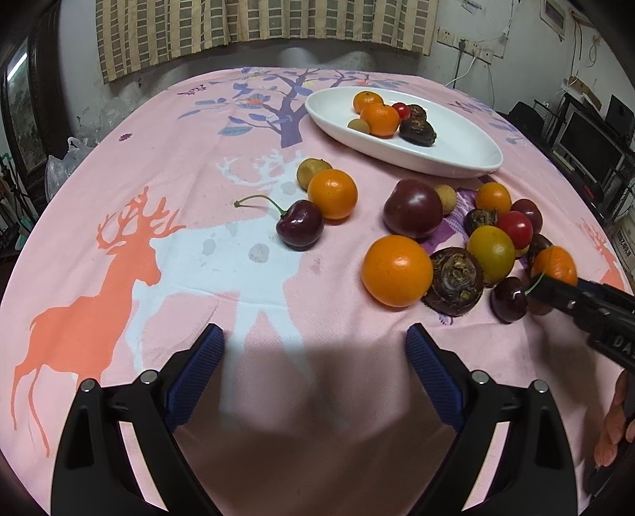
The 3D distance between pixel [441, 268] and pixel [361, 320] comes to 5.6 cm.
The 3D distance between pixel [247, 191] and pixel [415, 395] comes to 18.3 cm.
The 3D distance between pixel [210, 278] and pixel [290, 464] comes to 11.3 cm.
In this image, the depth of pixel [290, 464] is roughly 8.1 cm.
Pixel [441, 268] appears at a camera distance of 12.8 cm.
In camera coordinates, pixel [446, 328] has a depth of 12.4 cm.
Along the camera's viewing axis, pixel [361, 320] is 12.8 cm out.
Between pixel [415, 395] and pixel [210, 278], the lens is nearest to pixel [415, 395].
